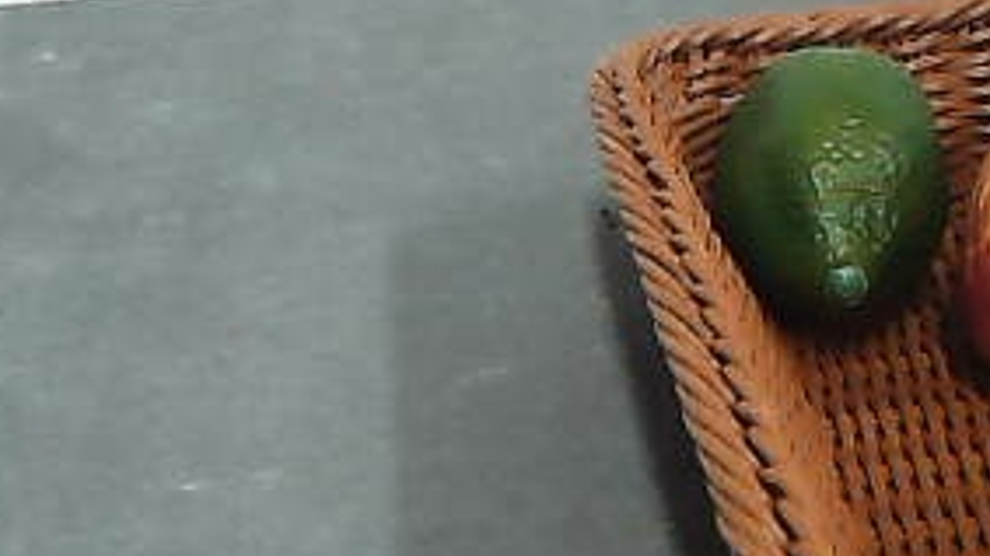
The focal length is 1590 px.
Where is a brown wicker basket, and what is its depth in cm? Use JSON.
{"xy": [897, 501], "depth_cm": 32.9}
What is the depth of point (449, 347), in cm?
41.9
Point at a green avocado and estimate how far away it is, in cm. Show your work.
Pixel: (827, 169)
Endpoints: (715, 187), (946, 187)
Span in the image = 946 - 715 = 231 px
Real span: about 5.3 cm
Depth = focal length * real span / span in the image = 1590 * 5.3 / 231 = 36.5 cm
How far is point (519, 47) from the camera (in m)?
0.613
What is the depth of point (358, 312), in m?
0.440
